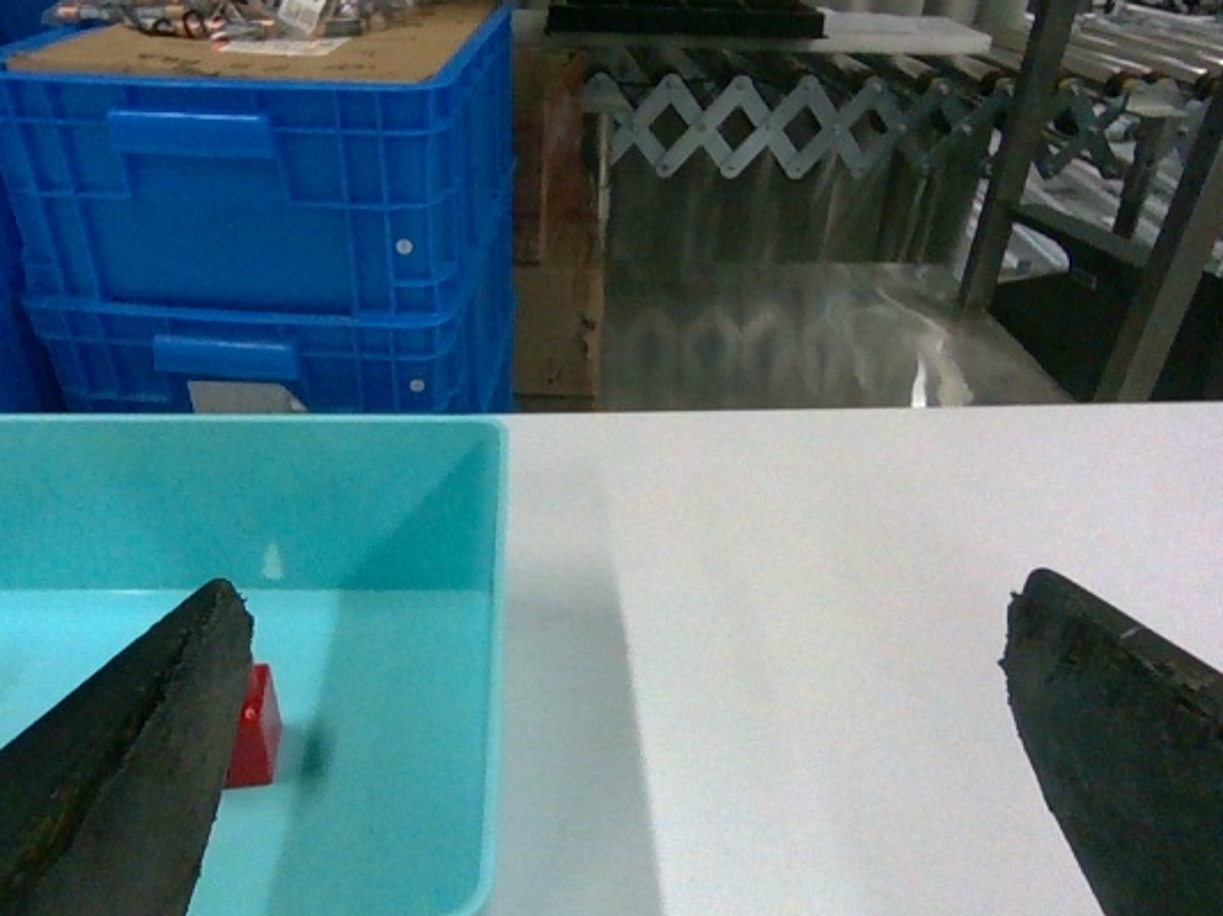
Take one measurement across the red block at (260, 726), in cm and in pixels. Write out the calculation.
True size ~ 4.3 cm
Edge pixels: (248, 787), (271, 677)
Apparent size = sqrt((271 - 248)**2 + (787 - 677)**2) = 112 px
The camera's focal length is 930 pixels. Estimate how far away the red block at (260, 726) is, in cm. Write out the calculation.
Depth = focal length * true size / apparent size = 930 * 4.3 / 112 = 35.7 cm
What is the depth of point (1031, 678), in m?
0.096
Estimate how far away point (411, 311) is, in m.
0.641
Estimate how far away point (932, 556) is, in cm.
51.9
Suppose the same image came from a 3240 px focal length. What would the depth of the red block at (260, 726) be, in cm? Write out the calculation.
Depth = focal length * true size / apparent size = 3240 * 4.3 / 112 = 124.4 cm
